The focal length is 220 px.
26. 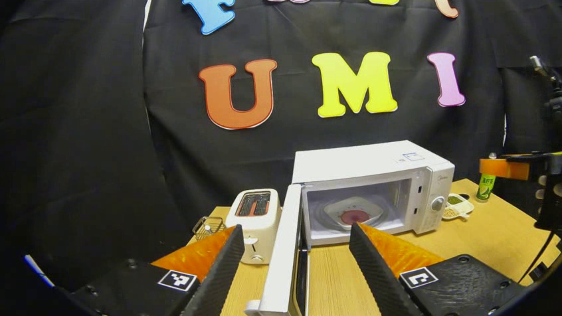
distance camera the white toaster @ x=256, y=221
About 468 millimetres.
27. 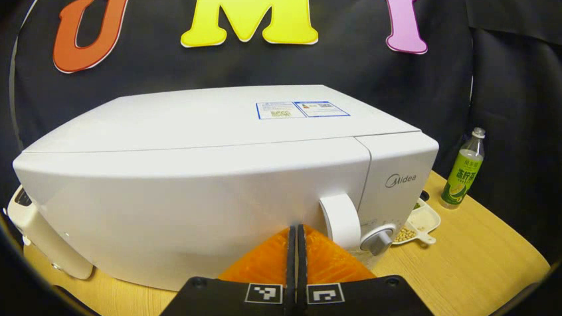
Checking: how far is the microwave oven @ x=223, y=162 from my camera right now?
113 millimetres or so.
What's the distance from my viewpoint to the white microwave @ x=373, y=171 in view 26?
The camera is 458 millimetres from the white microwave @ x=373, y=171 in view 26.
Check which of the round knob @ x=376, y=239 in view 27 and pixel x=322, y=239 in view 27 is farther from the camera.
The round knob @ x=376, y=239 in view 27 is the farther one.
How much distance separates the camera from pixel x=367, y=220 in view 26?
Roughly 563 millimetres from the viewpoint.
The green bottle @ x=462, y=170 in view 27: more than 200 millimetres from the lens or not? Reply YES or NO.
YES
